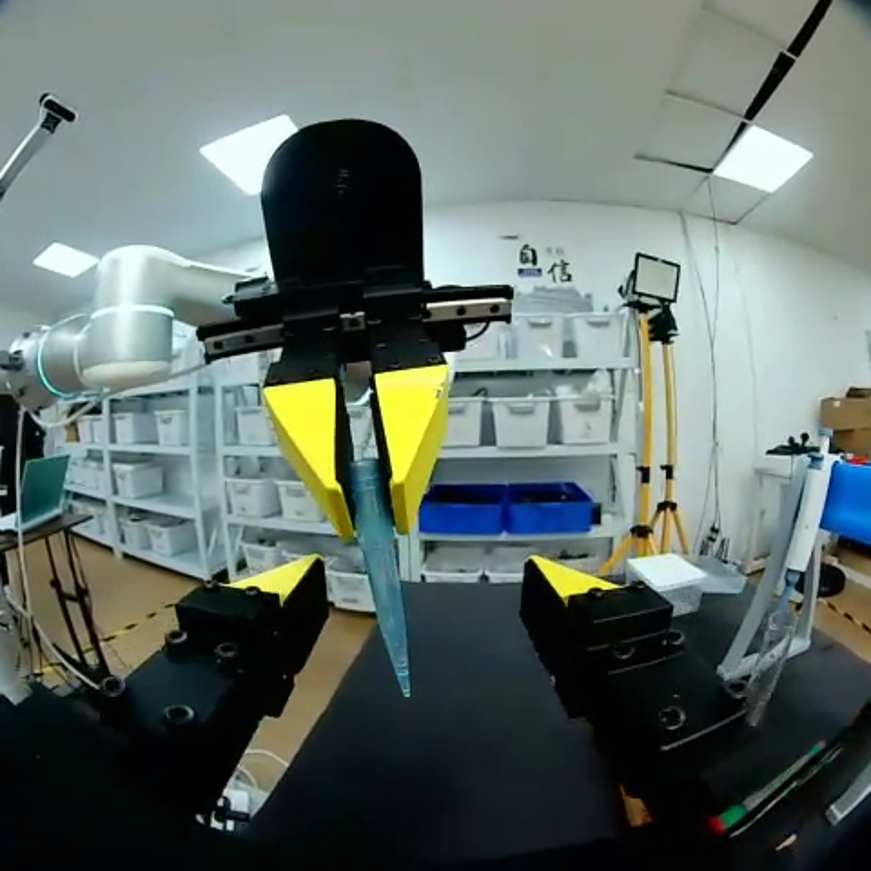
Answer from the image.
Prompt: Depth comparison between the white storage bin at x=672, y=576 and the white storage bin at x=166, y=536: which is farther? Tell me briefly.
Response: The white storage bin at x=166, y=536 is farther.

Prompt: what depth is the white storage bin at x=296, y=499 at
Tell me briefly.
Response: 202.9 cm from the camera.

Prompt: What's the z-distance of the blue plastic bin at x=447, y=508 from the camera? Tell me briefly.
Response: The depth is 179.9 cm.

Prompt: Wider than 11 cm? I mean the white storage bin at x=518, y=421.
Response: yes

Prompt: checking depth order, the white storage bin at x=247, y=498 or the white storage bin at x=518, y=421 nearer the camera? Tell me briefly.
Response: The closer one is the white storage bin at x=518, y=421.

